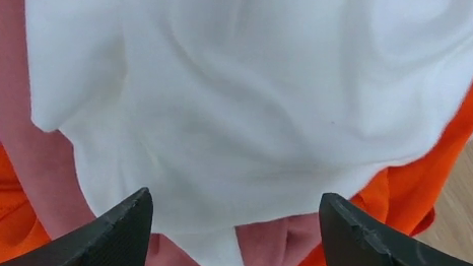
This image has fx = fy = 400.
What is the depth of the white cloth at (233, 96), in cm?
16.0
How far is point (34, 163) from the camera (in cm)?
16.5
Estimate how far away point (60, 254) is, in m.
0.09
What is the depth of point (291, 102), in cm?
15.3
